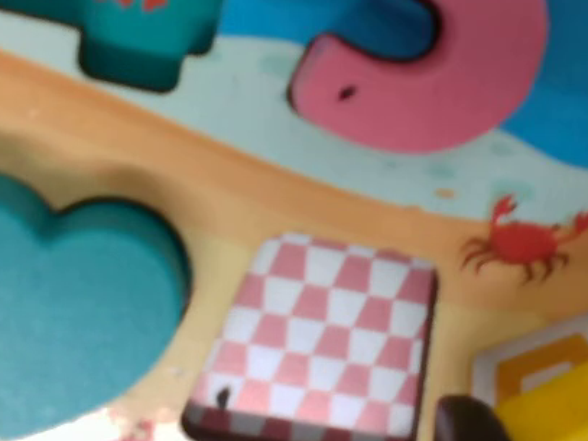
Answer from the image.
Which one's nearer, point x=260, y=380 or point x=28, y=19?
point x=28, y=19
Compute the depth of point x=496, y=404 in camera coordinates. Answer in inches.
4.7
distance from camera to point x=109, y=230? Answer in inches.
4.2
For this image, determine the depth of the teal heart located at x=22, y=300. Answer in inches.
4.2
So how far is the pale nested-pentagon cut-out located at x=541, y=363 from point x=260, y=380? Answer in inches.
1.6
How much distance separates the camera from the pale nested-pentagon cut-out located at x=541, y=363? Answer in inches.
4.9
